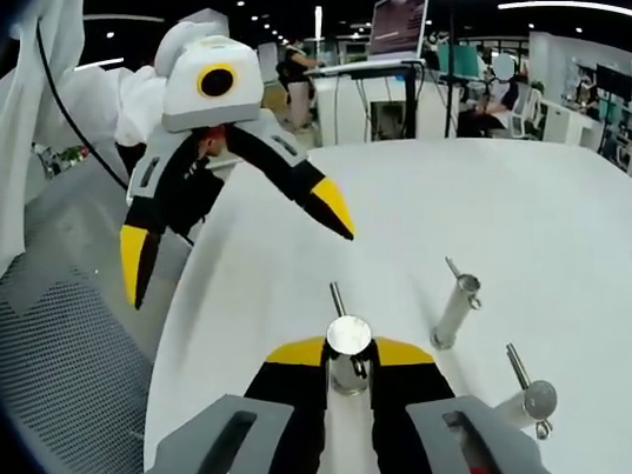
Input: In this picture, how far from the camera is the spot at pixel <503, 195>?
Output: ~27.5 cm.
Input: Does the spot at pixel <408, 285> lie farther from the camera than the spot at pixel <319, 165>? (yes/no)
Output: No.
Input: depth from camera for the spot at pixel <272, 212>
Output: ~31.3 cm.
